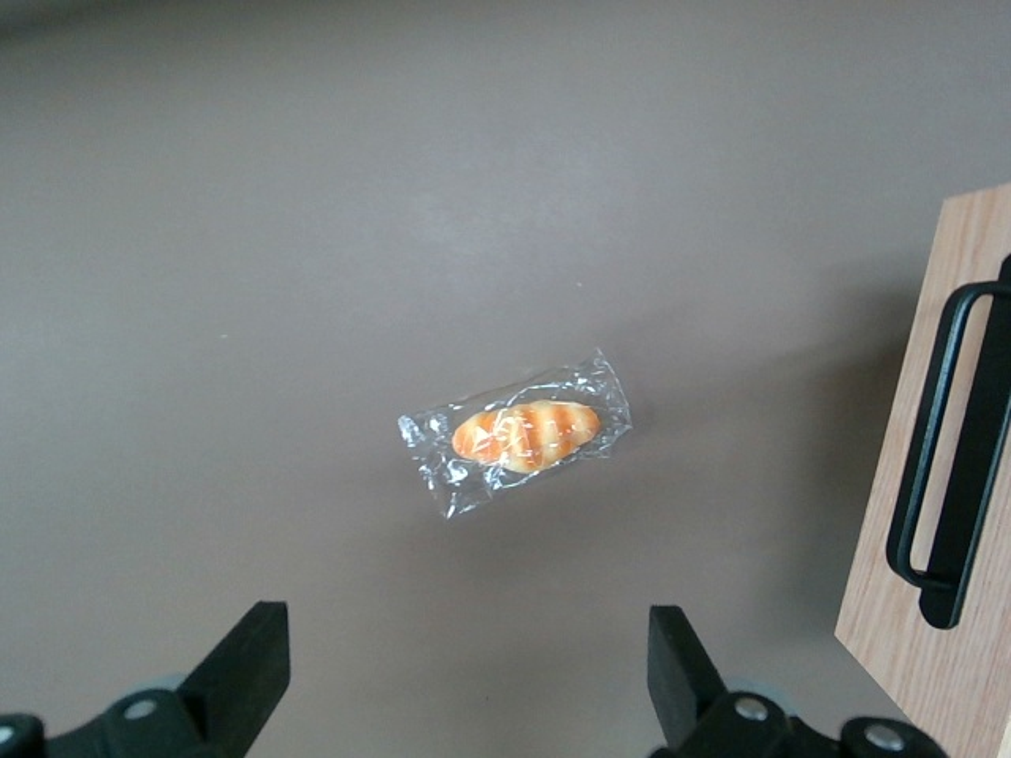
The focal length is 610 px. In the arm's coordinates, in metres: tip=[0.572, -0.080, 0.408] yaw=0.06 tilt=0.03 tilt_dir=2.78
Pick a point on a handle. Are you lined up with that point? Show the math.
Handle: at (942, 585)
Going straight down, the gripper lands at: (504, 376)
Error right in the picture ≈ 0.260 m
Error up in the picture ≈ -0.095 m
Picture right, in the arm's axes = (cos(yaw), sin(yaw)) = (cos(0.06), sin(0.06)) = (0.998, 0.060)
Picture up, in the arm's axes = (-sin(yaw), cos(yaw)) = (-0.060, 0.998)
Move = error right · picture right + error up · picture up = 0.260 · (0.998, 0.060) + (-0.095) · (-0.060, 0.998) = (0.265, -0.079) m
New position = tip + move = (0.572, -0.080) + (0.265, -0.079) = (0.837, -0.159) m
Length of the move = √(0.265² + (-0.079)²) = 0.277 m
Lined up (within 0.02 m)? 0.277 ≥ 0.02, so no
